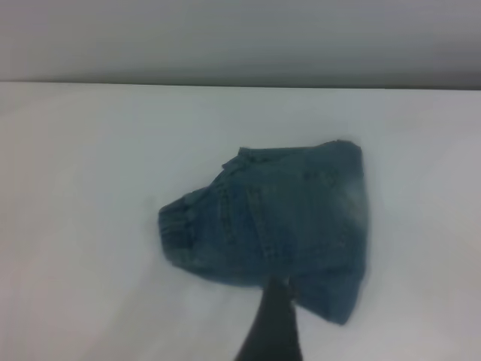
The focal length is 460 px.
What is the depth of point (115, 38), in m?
0.824
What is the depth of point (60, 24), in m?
0.816
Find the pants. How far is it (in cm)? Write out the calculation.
Pixel: (277, 218)
Edge pixels: (248, 285), (295, 147)
Size in the image = sqrt((295 - 248)^2 + (285 - 147)^2) = 146 px
Physical size ≈ 21.5 cm
Distance = focal length * physical size / size in the image = 460 * 21.5 / 146 = 67.7 cm
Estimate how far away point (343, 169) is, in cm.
64.2
